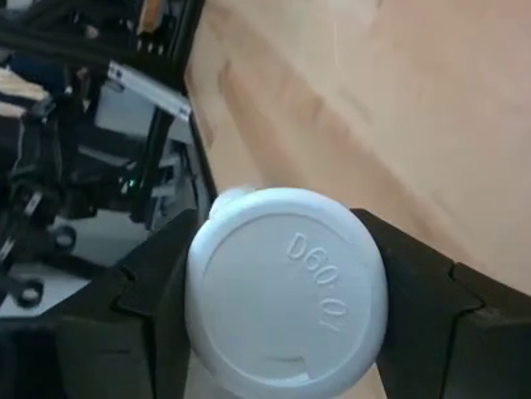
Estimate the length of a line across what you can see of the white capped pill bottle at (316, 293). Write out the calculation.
Real size ≈ 3.8 cm
Opposite edges: (185, 293), (387, 293)
Size in pixels = 387 - 185 = 202 px
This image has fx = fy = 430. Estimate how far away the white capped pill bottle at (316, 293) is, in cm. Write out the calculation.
Depth = focal length × real size / size in pixels = 430 × 3.8 / 202 = 8.1 cm
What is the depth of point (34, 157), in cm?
73.2
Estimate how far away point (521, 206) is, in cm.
12.4
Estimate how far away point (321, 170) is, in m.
0.23
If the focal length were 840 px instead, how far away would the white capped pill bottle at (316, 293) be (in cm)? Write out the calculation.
Depth = focal length × real size / size in pixels = 840 × 3.8 / 202 = 15.8 cm
